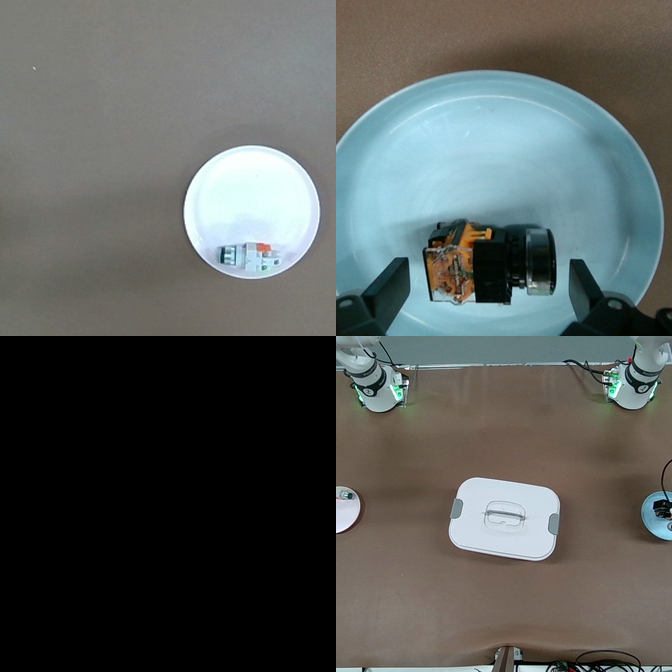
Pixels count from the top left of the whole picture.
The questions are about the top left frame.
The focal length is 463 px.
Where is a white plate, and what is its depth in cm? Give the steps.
Position in the image: (253, 210)
Edges: (184, 212), (319, 212)
Size in the image = 319 - 184 = 135 px
Real size ≈ 18.6 cm
Distance from the camera = focal length · real size / size in the image = 463 · 18.6 / 135 = 63.8 cm
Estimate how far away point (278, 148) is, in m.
0.633
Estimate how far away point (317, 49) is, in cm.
61.3
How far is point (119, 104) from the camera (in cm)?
63.1
